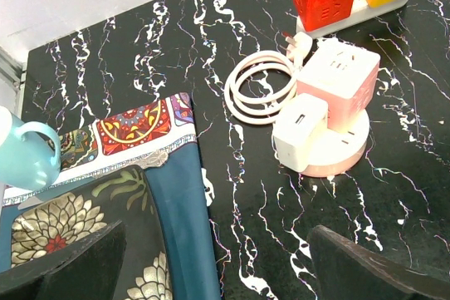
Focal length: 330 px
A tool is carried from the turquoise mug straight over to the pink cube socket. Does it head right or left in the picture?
right
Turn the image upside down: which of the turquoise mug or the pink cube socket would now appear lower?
the pink cube socket
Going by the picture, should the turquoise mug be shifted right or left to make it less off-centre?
right
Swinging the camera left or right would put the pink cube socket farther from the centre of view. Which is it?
left
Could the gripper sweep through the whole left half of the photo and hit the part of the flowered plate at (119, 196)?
yes
